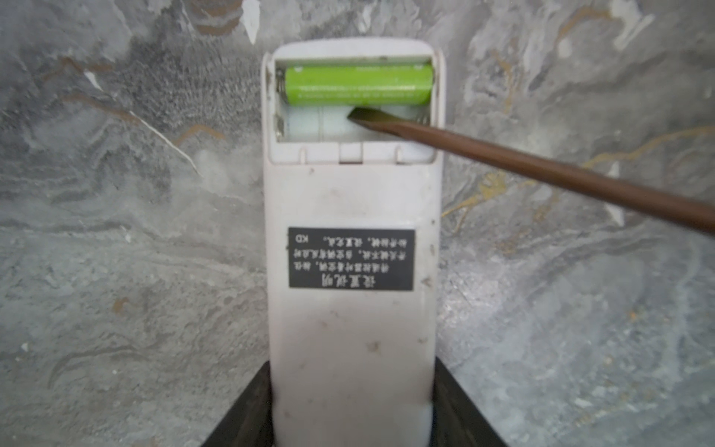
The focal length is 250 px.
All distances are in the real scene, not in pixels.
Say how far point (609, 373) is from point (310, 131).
approximately 0.136 m
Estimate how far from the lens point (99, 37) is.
approximately 0.088 m
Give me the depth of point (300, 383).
approximately 0.078 m
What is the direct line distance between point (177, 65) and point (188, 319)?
approximately 0.089 m
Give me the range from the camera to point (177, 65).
approximately 0.088 m
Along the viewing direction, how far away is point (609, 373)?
approximately 0.092 m
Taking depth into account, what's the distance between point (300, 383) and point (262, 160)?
approximately 0.071 m
